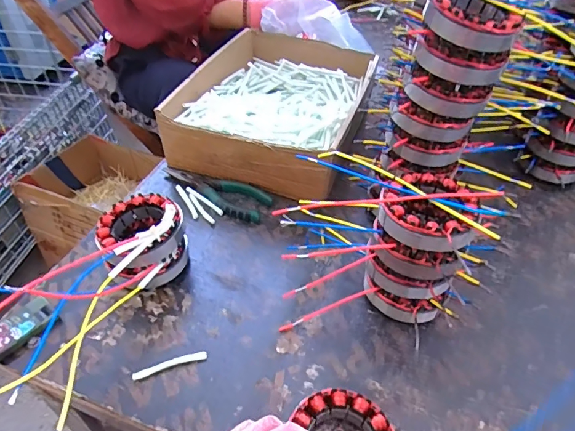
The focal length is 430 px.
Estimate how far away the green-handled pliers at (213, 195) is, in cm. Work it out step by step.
Edges: (165, 171), (272, 204)
Real span parallel to the image plane ≈ 14.9 cm
Span in the image = √((272 - 165)² + (204 - 171)²) = 112 px
Distance = focal length · real span / span in the image = 430 · 14.9 / 112 = 57.2 cm
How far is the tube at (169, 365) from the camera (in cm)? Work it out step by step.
Edges: (131, 376), (207, 353)
Real span parallel to the image plane ≈ 7.3 cm
Span in the image = √((207 - 131)² + (376 - 353)²) = 79 px
Distance = focal length · real span / span in the image = 430 · 7.3 / 79 = 39.7 cm
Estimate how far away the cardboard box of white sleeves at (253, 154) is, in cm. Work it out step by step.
Edges: (168, 95), (350, 143)
Real span parallel to the image plane ≈ 29.4 cm
Span in the image = √((350 - 168)² + (143 - 95)²) = 188 px
Distance = focal length · real span / span in the image = 430 · 29.4 / 188 = 67.2 cm
